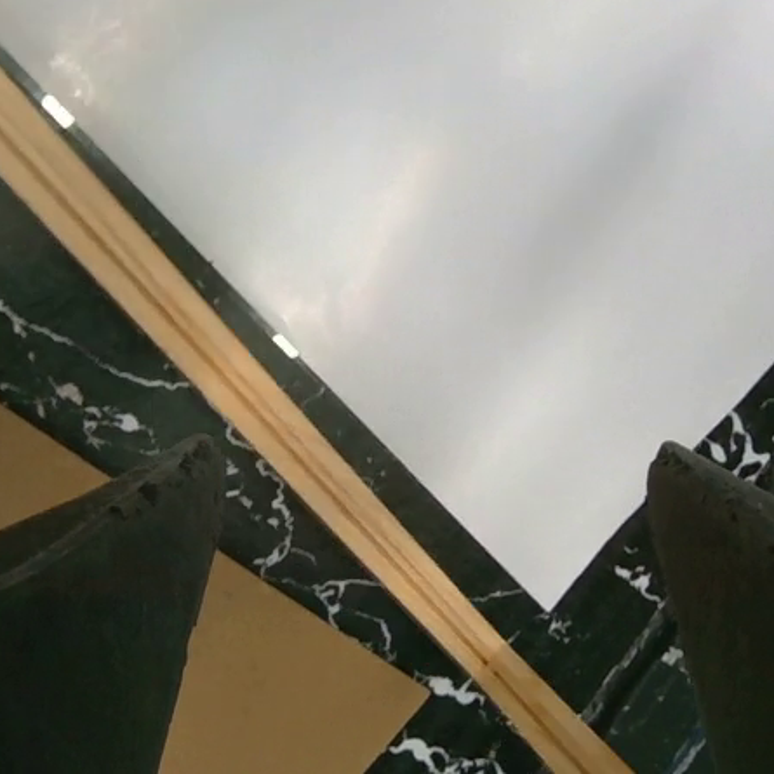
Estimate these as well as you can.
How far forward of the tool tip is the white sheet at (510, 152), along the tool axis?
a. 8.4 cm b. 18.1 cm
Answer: b
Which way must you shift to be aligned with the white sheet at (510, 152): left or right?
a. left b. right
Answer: b
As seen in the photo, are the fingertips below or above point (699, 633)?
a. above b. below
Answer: a
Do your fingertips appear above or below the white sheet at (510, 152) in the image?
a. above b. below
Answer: b
